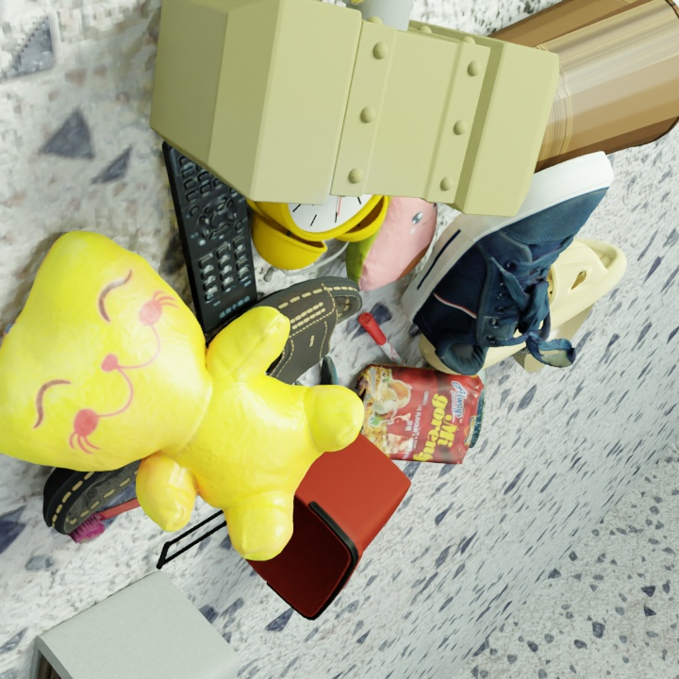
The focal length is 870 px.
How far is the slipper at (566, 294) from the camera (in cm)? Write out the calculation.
Edges: (437, 369), (624, 253)
Real span across the line of sight ≈ 22.5 cm
Apparent span = √((624 - 437)² + (369 - 253)²) = 220 px
Distance = focal length · real span / apparent span = 870 · 22.5 / 220 = 89.0 cm
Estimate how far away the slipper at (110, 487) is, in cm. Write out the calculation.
Edges: (42, 512), (353, 283)
Real span across the line of sight ≈ 26.5 cm
Apparent span = √((353 - 42)² + (512 - 283)²) = 386 px
Distance = focal length · real span / apparent span = 870 · 26.5 / 386 = 59.7 cm
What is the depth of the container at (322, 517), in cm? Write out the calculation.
Edges: (376, 446), (278, 596)
Real span across the line of sight ≈ 16.1 cm
Apparent span = √((376 - 278)² + (596 - 446)²) = 179 px
Distance = focal length · real span / apparent span = 870 · 16.1 / 179 = 78.3 cm
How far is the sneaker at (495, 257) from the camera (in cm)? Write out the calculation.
Edges: (567, 160), (567, 366)
Real span across the line of sight ≈ 16.4 cm
Apparent span = 366 - 160 = 206 px
Distance = focal length · real span / apparent span = 870 · 16.4 / 206 = 69.3 cm
